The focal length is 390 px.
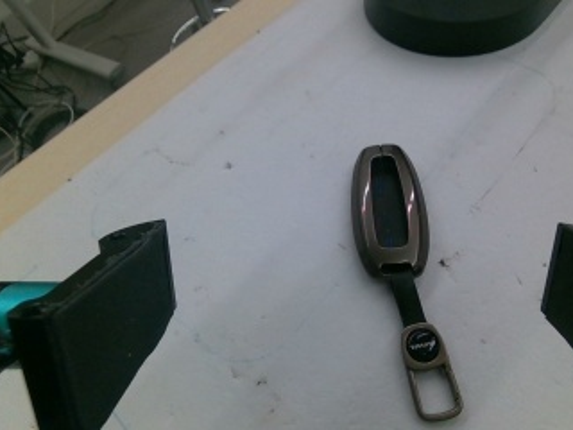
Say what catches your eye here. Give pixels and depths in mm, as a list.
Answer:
- fob (391, 210): 219 mm

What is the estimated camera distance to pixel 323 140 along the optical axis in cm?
27.3

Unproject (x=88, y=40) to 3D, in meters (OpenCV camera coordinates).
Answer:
(-0.792, -0.702, 1.624)

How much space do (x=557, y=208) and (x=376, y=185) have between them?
0.105m

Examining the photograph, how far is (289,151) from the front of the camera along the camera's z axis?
274mm

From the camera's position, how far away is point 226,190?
268 millimetres

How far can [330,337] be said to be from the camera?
0.668ft

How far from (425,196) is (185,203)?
0.518 ft

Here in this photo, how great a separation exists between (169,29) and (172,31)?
0.104ft

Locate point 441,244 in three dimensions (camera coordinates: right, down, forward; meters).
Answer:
(0.089, 0.017, 0.215)

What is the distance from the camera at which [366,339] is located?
19.9 centimetres

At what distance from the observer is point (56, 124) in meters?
1.370

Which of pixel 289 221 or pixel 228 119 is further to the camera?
pixel 228 119

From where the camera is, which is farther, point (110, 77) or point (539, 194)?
point (110, 77)

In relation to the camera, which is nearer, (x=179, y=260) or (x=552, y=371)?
(x=552, y=371)

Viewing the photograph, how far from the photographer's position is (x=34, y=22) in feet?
4.805

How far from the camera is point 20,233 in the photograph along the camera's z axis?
28.7 cm

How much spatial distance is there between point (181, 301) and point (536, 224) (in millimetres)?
209
